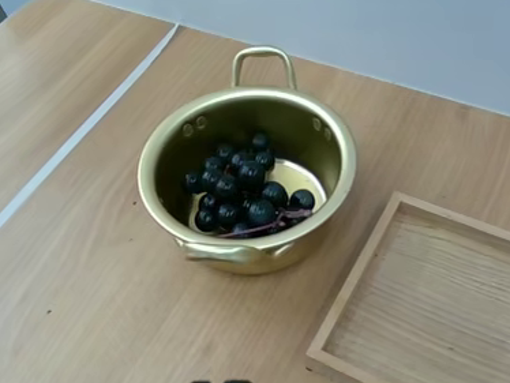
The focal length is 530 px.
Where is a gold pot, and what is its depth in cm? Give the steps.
Position in the image: (312, 143)
Edges: (190, 102), (313, 245)
Span in the image = sqrt((313 - 190)^2 + (245 - 102)^2) = 189 px
Actual span ≈ 15.8 cm
Distance = focal length * actual span / span in the image = 530 * 15.8 / 189 = 44.3 cm
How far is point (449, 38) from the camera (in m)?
0.468
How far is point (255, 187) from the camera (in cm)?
39.6
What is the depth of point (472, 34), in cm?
45.4
